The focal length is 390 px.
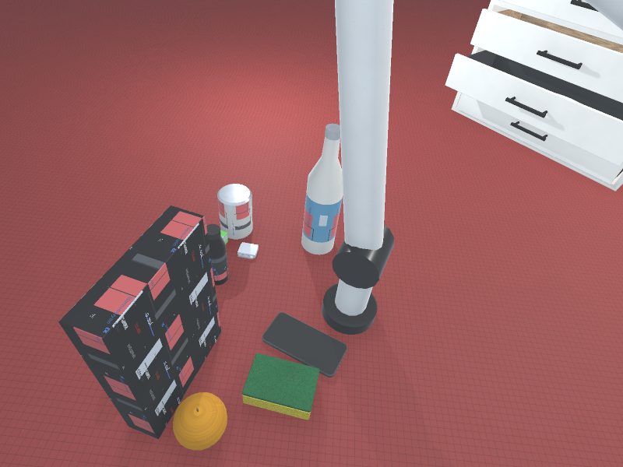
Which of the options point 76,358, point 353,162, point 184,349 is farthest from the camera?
point 76,358

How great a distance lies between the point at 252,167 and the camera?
43.40 inches

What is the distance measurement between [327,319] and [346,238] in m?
0.204

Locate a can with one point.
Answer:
(235,210)

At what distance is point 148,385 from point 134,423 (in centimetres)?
11.3

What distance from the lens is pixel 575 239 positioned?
1.005 meters

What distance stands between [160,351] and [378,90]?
1.402ft

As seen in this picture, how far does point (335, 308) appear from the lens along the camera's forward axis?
0.744 m

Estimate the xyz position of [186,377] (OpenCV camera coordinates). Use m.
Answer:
(-0.201, 0.232, 0.625)

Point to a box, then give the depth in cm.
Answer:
(150, 321), 46.3 cm

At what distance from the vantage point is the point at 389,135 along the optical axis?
1301mm

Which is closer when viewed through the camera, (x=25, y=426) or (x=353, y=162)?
(x=353, y=162)

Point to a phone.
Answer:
[305, 344]

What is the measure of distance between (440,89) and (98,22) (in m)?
1.575

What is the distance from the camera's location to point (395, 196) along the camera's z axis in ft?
3.496

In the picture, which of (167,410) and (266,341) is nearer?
(167,410)

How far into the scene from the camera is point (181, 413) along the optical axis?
0.556 metres

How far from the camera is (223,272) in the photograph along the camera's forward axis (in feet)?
2.569

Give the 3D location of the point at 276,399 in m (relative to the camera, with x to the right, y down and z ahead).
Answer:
(-0.054, 0.260, 0.609)

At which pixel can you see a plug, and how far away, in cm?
[248, 251], 86.3 cm

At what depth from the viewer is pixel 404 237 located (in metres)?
0.954
